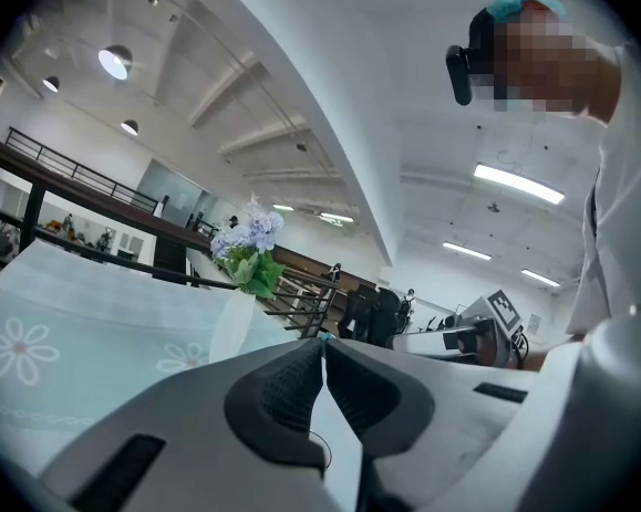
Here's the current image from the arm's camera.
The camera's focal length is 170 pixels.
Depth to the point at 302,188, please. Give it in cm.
513.9 centimetres.
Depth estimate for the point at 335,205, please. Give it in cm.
519.5 centimetres.
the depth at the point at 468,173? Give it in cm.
217.4 centimetres.
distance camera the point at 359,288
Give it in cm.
242.2 centimetres.
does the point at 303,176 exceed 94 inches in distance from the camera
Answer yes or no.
Yes.
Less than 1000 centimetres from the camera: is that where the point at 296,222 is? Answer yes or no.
Yes.
